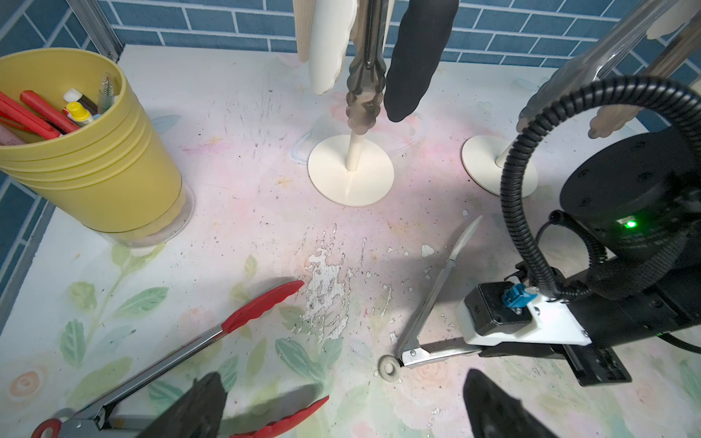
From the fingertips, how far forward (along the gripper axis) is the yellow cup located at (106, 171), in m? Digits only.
0.143

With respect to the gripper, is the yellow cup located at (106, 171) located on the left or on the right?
left

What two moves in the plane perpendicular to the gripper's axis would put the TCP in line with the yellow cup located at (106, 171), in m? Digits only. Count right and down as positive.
(-0.198, -0.041)

